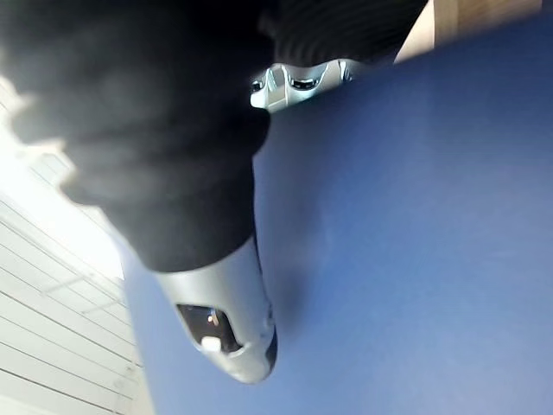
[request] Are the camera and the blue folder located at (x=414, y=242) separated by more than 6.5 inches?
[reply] No
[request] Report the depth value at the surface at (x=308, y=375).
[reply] About 4.8 inches
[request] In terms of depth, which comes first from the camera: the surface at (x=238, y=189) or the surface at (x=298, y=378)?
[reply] The surface at (x=238, y=189)
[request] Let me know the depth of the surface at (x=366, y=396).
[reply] About 3.0 inches
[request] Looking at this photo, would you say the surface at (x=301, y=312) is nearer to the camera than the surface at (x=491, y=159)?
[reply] No
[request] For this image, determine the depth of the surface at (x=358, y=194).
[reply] About 3.8 inches
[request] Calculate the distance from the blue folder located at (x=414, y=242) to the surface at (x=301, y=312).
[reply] About 2.7 inches
